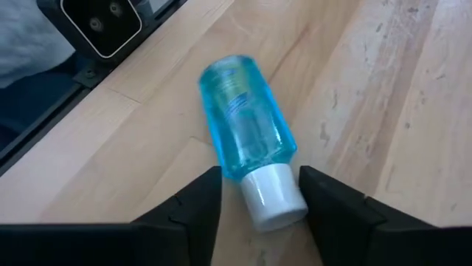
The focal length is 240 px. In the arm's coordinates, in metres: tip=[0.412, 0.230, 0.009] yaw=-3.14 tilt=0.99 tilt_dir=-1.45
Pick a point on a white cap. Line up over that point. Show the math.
White cap: pixel (273, 193)
Where the gripper would land: (260, 174)
Gap right in the picture: about 0.005 m
Gap up in the picture: about -0.015 m
Picture right, in the arm's axes = (cos(yaw), sin(yaw)) = (cos(-3.14), sin(-3.14)) = (-1.000, -0.002)
Picture up, in the arm's axes = (-sin(yaw), cos(yaw)) = (0.002, -1.000)
Move = gap right * picture right + gap up * picture up = 0.005 * (-1.000, -0.002) + (-0.015) * (0.002, -1.000) = (-0.005, 0.015) m
Target = tip + move = (0.412, 0.230) + (-0.005, 0.015) = (0.407, 0.245) m
Distance to move = sqrt((-0.005)^2 + 0.015^2) = 0.016 m
Lined up before the move (within 0.02 m)? 0.016 < 0.02, so yes
